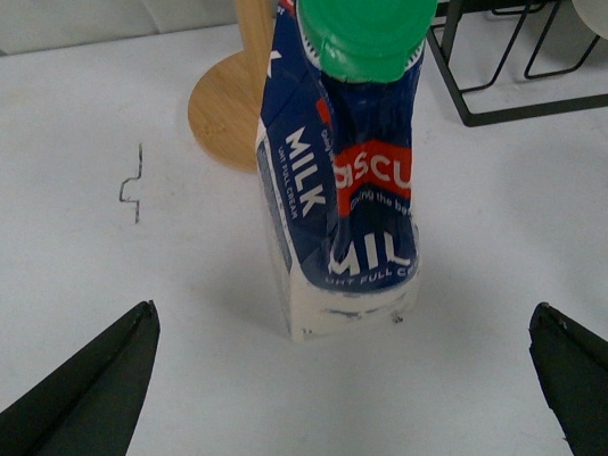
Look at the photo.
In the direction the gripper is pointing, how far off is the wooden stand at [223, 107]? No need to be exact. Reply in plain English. The wooden stand at [223, 107] is 0.25m ahead.
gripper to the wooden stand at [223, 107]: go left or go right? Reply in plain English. Left, judging by the image.
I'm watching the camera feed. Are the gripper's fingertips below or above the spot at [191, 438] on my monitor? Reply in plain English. In the image, the gripper's fingertips are above the spot at [191, 438].
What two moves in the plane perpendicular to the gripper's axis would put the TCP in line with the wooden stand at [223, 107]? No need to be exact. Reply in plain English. The gripper should go 0.06m left and 0.03m down.
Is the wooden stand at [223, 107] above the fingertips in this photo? Yes.
